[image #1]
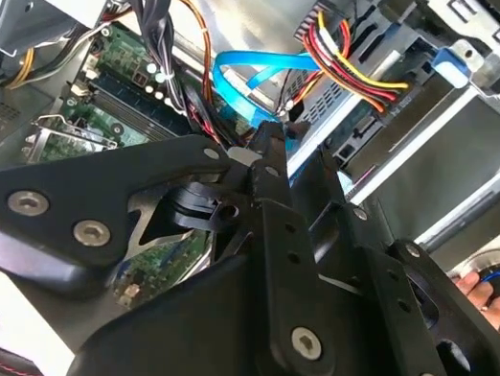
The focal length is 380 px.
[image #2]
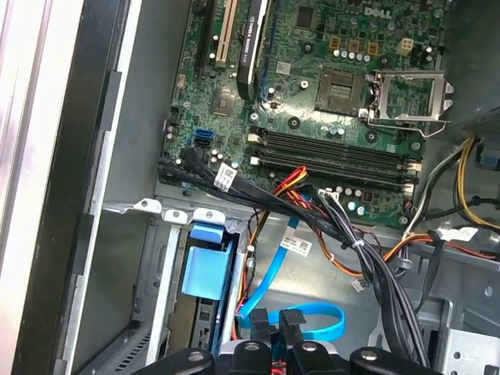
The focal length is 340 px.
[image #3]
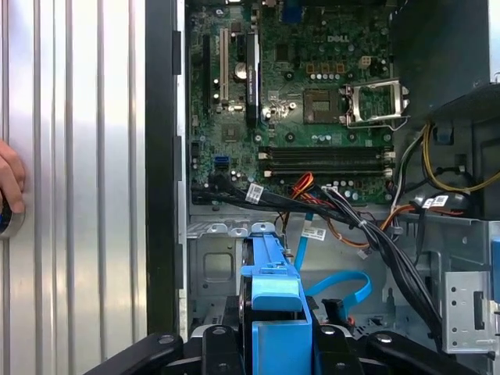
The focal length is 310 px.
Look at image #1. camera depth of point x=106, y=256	2.6 inches
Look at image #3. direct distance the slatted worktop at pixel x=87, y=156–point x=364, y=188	13.6 inches
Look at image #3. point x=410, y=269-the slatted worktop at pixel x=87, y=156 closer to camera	point x=410, y=269
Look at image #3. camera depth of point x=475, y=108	11.9 inches
